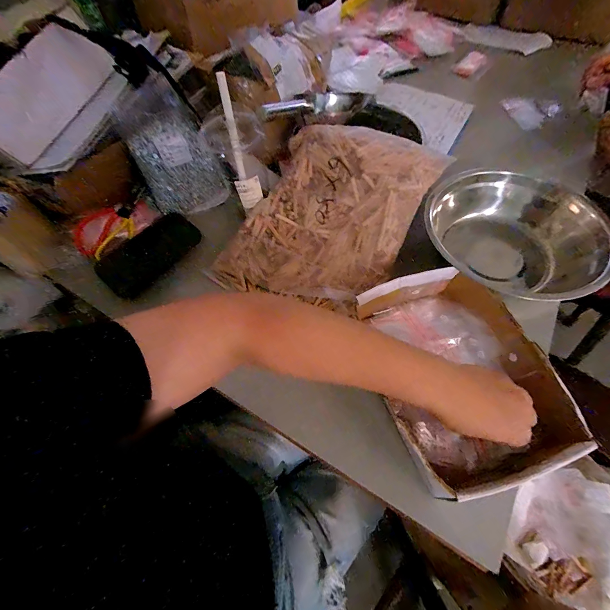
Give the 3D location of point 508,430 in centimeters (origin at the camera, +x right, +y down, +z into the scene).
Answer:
(19.5, 12.0, 28.7)

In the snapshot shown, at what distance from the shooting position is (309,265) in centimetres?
48.3

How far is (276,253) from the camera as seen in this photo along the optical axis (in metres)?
0.49

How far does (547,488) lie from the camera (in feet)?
1.87

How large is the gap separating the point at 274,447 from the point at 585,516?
0.58m

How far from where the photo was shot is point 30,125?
451 mm

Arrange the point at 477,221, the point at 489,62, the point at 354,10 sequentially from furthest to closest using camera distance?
the point at 354,10 > the point at 489,62 > the point at 477,221

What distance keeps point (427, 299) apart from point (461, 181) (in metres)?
0.21

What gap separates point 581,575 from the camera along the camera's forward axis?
50.2 cm

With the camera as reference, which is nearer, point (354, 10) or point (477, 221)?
point (477, 221)

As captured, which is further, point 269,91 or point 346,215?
point 269,91

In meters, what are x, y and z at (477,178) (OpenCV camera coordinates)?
(0.280, -0.205, 0.485)

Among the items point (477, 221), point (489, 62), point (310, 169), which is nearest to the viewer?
point (310, 169)

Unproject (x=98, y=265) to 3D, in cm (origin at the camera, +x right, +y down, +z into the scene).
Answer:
(-35.5, -6.8, 51.4)

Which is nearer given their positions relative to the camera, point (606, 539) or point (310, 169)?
point (310, 169)

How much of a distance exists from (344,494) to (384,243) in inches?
17.62

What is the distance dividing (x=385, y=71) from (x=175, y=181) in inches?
25.86

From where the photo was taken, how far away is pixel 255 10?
661mm

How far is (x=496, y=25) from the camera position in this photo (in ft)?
2.81

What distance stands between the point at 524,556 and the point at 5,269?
0.99 meters

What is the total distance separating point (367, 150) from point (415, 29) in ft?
2.33

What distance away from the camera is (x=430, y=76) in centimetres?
80.1

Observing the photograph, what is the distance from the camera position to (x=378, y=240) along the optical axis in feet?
1.45
